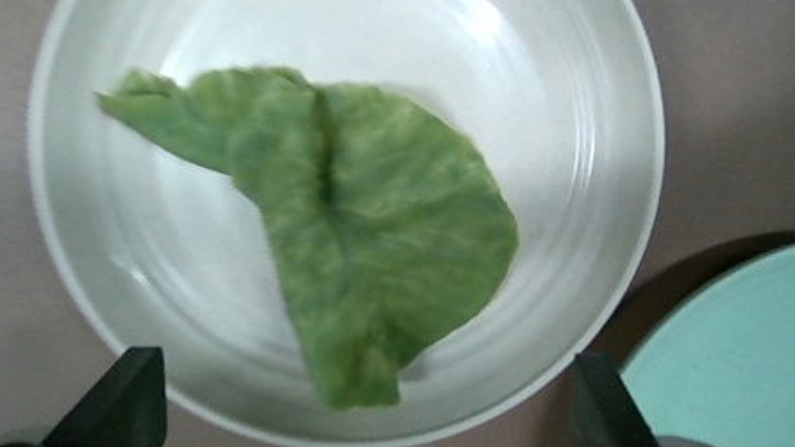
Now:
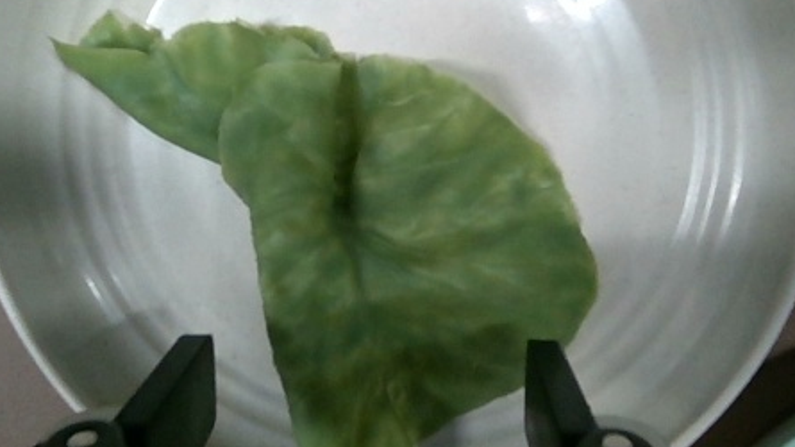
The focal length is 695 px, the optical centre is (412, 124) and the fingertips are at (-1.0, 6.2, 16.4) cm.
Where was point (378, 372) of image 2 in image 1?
[363, 315]
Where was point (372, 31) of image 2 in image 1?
[333, 64]
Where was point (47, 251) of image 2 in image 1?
[102, 255]
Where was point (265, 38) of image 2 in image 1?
[256, 77]
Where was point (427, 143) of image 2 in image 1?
[383, 143]
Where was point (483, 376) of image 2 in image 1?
[441, 311]
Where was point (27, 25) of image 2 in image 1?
[75, 84]
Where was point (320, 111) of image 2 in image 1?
[302, 127]
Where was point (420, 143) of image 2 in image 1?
[377, 143]
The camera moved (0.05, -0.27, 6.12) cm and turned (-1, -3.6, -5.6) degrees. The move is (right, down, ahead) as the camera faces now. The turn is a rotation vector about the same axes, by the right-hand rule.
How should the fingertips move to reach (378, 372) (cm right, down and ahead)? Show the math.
In image 1: (363, 315)
Lens distortion: small
With the camera's turn undone = (363, 315) rotated by (1, 3.6, 5.6) degrees = (389, 298)
Disparity in y = 298 - 372 = -74 px
Pixels from centre = 298 - 124 = 174 px
Depth = (focal length · move down - pixels from centre · move ahead) / disparity = (695 · (-0.27) - 174 · 6.12) / (-74) = (-187.65 - 1064.88) / (-74) = -1252.53 / (-74) = 16.9 cm
Right of the camera = (x - centre x) · depth / focal length = (378 - 412) · 16.9 / 695 = -0.8 cm
Down from the camera = (y - centre y) · depth / focal length = (372 - 124) · 16.9 / 695 = 6.0 cm
Offset = (right, down, depth) - fingertips = (-0.8, 6.0, 16.9) - (-1.0, 6.2, 16.4) = (0.2, -0.2, 0.5) cm
Between the fingers? yes
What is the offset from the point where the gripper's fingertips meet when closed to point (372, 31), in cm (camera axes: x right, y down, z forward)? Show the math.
In image 1: (333, 64)
Lens distortion: small
With the camera's turn undone = (333, 64) rotated by (1, 3.6, 5.6) degrees = (384, 47)
Disparity in y = 47 - 31 = 16 px
Pixels from centre = 47 - 124 = -77 px
Depth = (focal length · move down - pixels from centre · move ahead) / disparity = (695 · (-0.27) - (-77) · 6.12) / 16 = (-187.65 - (-471.24)) / 16 = 283.59 / 16 = 17.7 cm
Right of the camera = (x - centre x) · depth / focal length = (372 - 412) · 17.7 / 695 = -1.0 cm
Down from the camera = (y - centre y) · depth / focal length = (31 - 124) · 17.7 / 695 = -2.4 cm
Offset = (right, down, depth) - fingertips = (-1.0, -2.4, 17.7) - (-1.0, 6.2, 16.4) = (0.0, -8.6, 1.3) cm
Between the fingers? no
